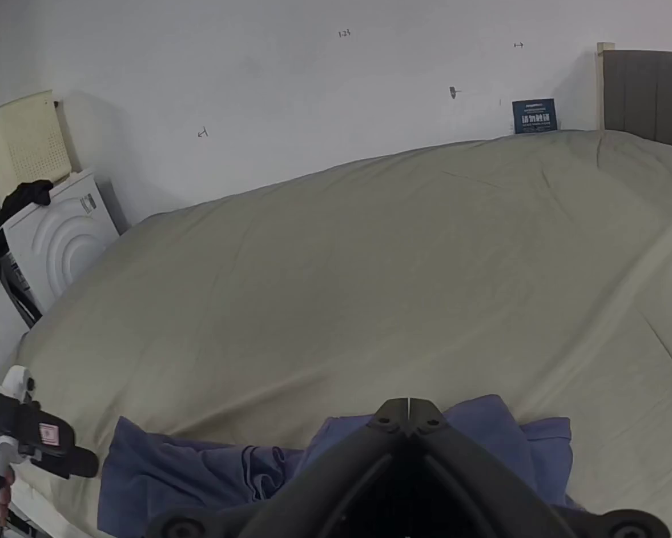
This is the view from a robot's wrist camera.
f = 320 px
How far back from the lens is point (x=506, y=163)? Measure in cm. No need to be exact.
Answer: About 70 cm.
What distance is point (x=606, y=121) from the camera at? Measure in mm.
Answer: Its depth is about 798 mm.
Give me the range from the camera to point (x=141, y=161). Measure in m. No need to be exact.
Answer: Depth: 1.30 m.
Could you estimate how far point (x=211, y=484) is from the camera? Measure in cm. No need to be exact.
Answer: Somewhere near 22 cm.
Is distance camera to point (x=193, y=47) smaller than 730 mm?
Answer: No.
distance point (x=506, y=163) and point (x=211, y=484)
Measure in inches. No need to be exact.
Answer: approx 33 in
